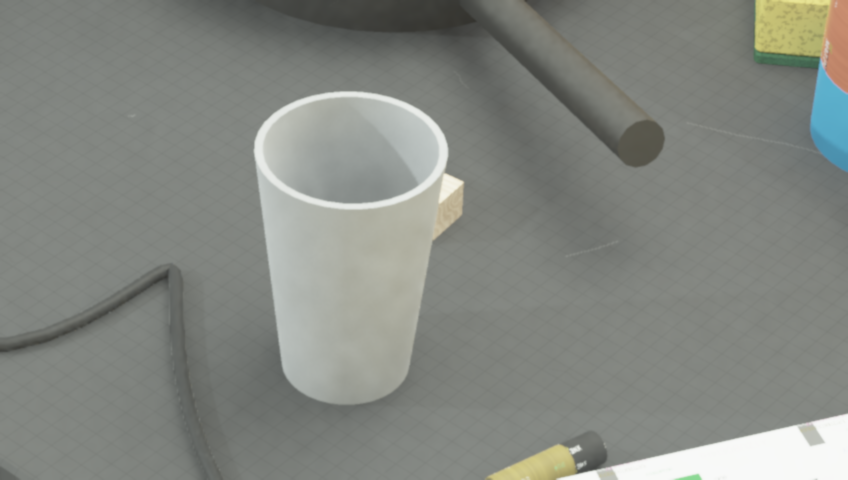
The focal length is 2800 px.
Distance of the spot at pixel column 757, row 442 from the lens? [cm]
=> 106.6
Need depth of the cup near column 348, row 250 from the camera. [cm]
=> 106.6
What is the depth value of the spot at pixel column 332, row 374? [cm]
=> 111.7
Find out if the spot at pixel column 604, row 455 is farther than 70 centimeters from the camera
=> yes
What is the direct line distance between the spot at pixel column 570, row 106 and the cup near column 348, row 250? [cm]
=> 17.3
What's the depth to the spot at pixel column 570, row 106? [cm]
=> 119.9
